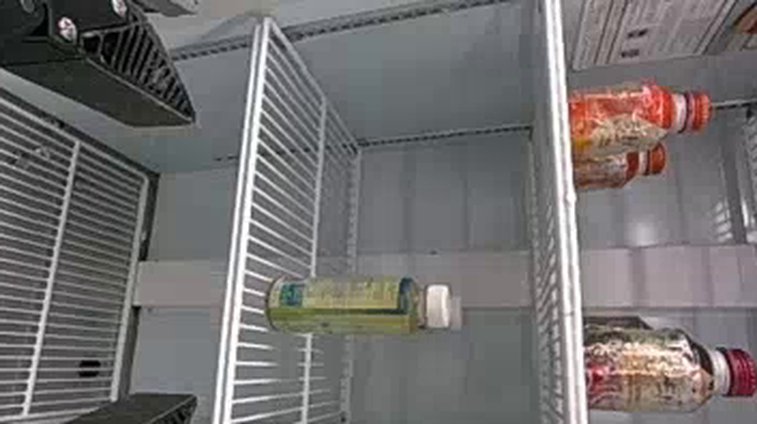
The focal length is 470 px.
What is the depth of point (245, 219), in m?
0.433
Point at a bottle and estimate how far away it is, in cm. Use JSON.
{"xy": [655, 373], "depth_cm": 36.0}
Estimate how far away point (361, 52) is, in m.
0.557
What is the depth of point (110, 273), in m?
0.855
